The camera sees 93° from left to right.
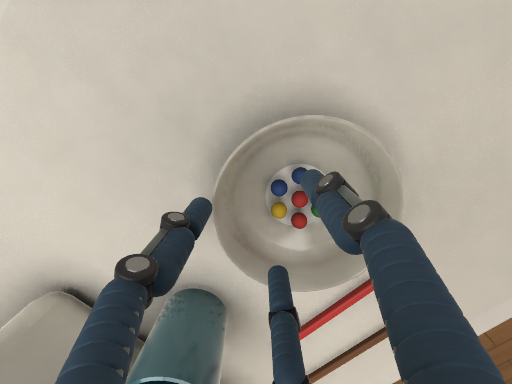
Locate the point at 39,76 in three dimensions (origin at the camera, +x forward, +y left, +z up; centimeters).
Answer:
(20.7, 18.4, 9.8)

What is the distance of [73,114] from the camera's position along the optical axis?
217 millimetres

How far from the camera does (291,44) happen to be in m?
0.197

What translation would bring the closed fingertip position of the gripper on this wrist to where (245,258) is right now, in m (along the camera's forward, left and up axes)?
(0.052, 0.014, -0.033)

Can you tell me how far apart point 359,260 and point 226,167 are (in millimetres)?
141

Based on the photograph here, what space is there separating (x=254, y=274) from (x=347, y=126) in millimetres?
141

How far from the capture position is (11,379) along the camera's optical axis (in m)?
0.195

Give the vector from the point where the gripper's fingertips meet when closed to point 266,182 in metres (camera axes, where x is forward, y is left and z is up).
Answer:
(0.062, -0.005, 0.035)

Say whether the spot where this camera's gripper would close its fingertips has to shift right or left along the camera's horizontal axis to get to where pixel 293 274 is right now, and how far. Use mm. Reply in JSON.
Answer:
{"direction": "right", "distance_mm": 30}

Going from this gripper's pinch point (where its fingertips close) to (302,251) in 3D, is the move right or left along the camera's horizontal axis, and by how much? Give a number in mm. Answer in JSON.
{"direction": "right", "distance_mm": 41}

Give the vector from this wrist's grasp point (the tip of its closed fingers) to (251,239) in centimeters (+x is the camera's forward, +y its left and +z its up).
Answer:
(6.8, 0.9, -2.0)

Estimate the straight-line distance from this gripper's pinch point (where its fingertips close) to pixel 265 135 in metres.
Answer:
0.068

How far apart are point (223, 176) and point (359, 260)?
0.139m

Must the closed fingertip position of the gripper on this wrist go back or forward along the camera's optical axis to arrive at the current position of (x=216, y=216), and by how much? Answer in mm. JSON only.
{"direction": "forward", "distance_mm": 29}

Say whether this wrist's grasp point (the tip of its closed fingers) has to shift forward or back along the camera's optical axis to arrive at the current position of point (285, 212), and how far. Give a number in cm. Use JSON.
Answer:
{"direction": "forward", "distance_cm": 5.9}

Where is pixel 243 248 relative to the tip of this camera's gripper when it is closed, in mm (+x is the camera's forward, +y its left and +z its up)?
(56, 16, -26)

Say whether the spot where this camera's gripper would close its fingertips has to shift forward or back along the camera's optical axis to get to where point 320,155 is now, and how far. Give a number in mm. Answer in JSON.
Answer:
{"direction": "forward", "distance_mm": 49}

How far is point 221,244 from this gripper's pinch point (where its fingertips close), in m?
0.052

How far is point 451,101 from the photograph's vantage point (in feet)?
0.687

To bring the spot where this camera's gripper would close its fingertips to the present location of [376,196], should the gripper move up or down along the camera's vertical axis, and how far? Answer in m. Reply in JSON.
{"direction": "up", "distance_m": 0.022}
